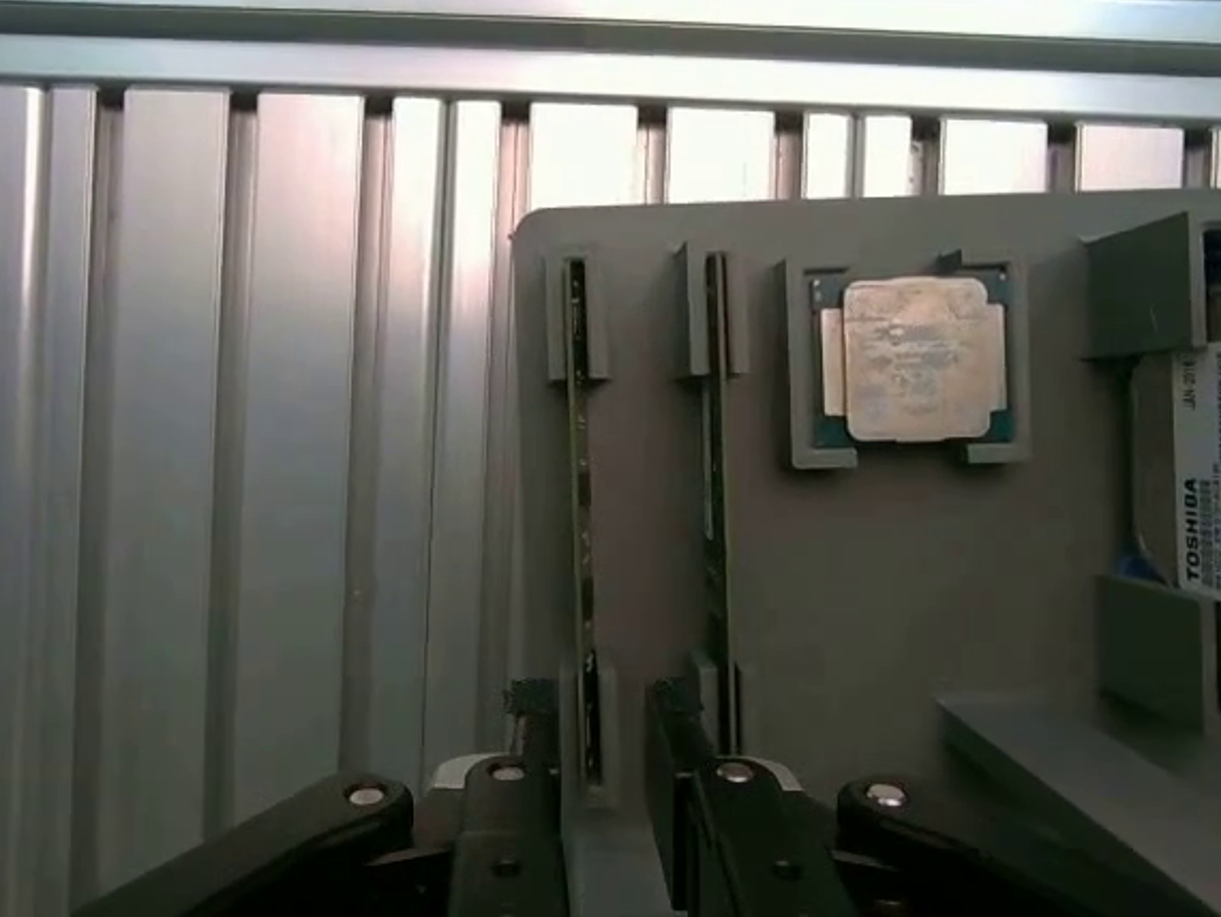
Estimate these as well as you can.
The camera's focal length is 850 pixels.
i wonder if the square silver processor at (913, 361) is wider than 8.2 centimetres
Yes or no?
no
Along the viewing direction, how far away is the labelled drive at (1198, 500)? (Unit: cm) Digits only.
20.4
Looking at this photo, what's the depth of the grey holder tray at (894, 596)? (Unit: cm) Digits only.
23.6
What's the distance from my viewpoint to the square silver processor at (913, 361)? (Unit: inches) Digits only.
8.8
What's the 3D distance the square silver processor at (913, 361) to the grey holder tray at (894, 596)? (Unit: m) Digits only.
0.067
